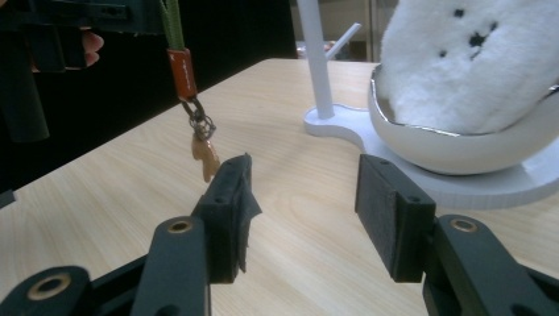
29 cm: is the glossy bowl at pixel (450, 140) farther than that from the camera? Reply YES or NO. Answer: NO.
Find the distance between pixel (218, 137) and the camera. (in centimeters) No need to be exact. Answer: It's roughly 41 cm from the lens.
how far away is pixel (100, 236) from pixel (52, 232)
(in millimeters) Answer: Close to 71 mm.
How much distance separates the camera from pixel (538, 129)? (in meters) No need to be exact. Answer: Looks like 0.17 m.
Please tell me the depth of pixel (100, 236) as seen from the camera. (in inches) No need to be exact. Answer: It's about 11 in away.
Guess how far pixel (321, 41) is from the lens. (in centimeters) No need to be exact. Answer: The depth is 31 cm.
